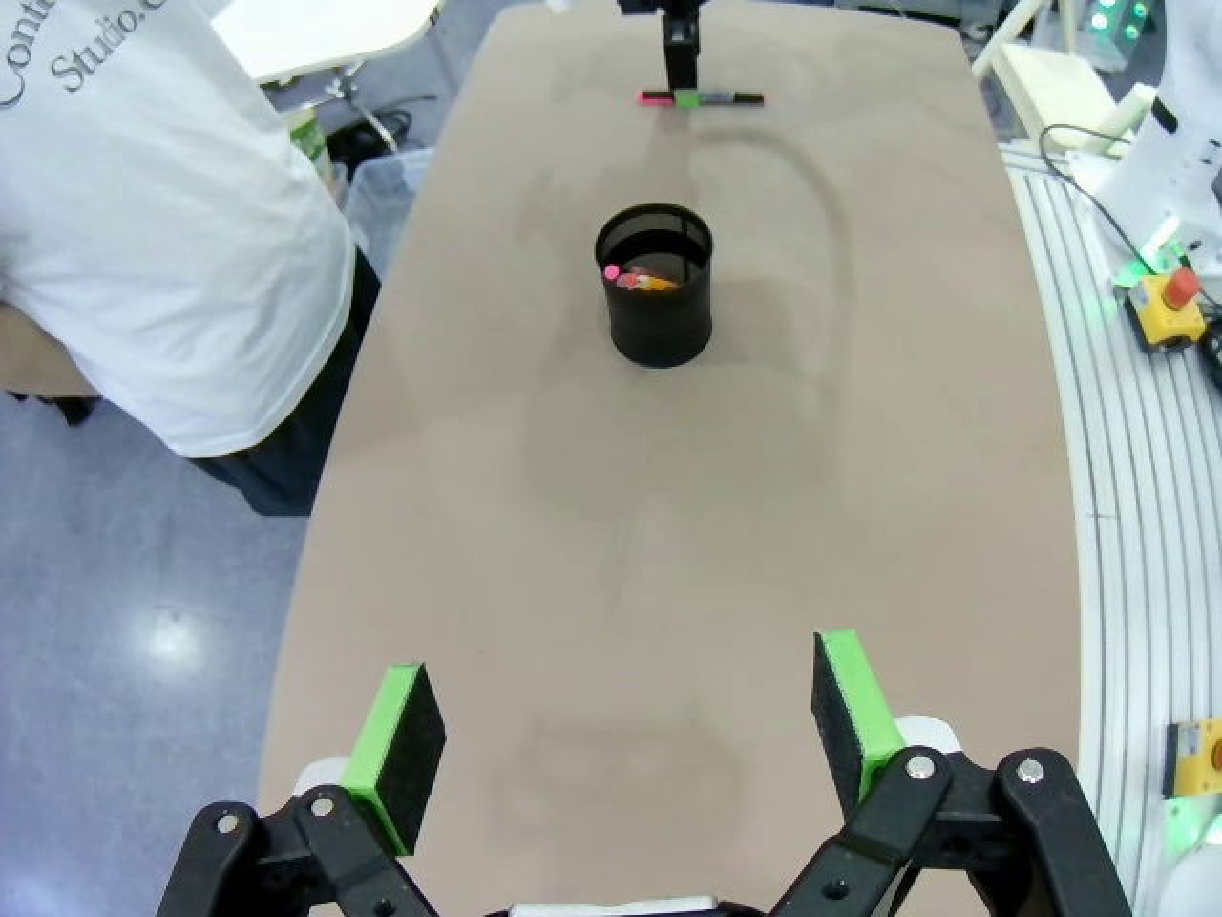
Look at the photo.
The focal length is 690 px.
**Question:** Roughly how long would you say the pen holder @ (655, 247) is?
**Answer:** about 12.4 cm

